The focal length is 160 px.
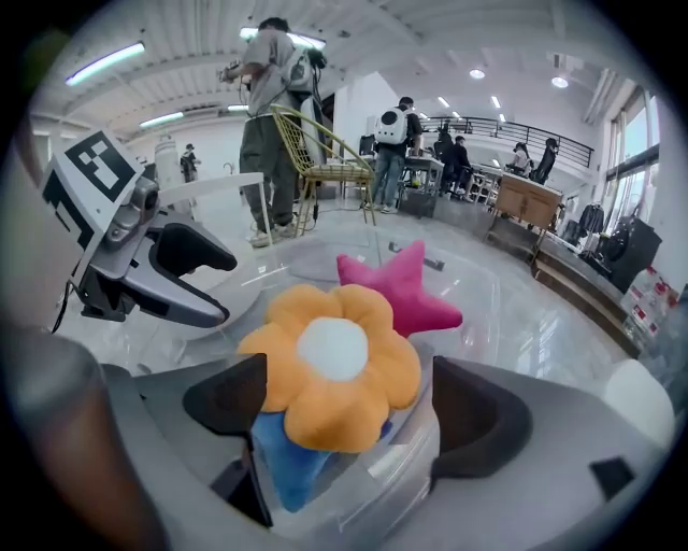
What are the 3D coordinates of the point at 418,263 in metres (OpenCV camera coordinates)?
(0.169, -0.033, 0.375)

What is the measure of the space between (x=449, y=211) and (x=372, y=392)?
2.527m

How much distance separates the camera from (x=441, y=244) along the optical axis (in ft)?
4.246

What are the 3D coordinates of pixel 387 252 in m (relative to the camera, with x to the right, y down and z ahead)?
(0.119, -0.076, 0.491)

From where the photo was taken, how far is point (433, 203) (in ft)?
7.000

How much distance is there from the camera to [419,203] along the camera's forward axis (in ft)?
7.125

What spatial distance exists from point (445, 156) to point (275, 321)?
3.433 meters

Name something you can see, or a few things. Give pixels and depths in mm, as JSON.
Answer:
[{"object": "star pillow", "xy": [403, 285], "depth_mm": 357}, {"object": "flower pillow", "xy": [333, 361], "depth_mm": 240}]

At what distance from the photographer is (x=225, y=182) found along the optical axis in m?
0.278

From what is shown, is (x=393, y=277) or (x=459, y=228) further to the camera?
(x=459, y=228)

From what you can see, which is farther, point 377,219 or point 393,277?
point 377,219

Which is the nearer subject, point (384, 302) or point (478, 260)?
point (384, 302)

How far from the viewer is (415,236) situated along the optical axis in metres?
1.434

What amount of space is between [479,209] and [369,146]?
2.259 m

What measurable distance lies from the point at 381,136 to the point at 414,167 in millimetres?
610

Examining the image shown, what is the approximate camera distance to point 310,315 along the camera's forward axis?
0.296 metres

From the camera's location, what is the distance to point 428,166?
169.1 cm

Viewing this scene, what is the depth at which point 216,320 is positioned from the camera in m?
0.118
